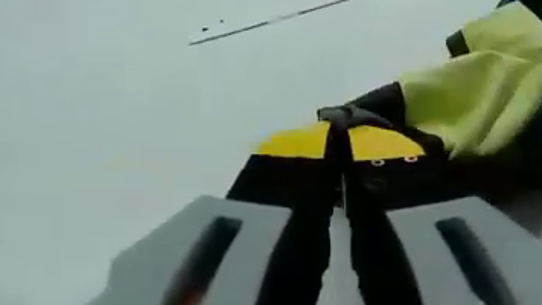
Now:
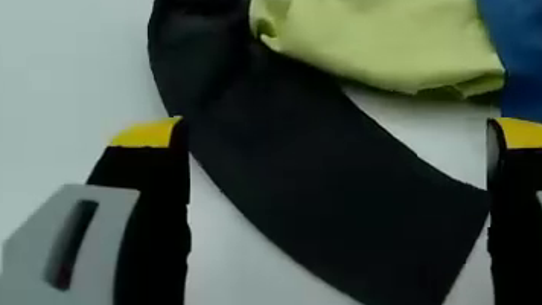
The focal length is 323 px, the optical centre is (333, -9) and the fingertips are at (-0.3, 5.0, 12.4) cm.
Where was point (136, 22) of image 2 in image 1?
[166, 106]
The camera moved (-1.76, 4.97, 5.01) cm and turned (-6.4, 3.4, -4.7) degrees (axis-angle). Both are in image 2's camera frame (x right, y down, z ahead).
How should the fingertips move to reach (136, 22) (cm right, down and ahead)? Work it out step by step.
In image 1: (166, 106)
Lens distortion: too large to triangulate
Estimated depth ~ 26.2 cm
Right of the camera ~ -18.6 cm
Down from the camera ~ 2.9 cm
Offset = (right, down, depth) - fingertips = (-18.6, 2.9, 26.2) - (-0.3, 5.0, 12.4) = (-18.3, -2.1, 13.8) cm
Would closing now pinch that exact spot? no
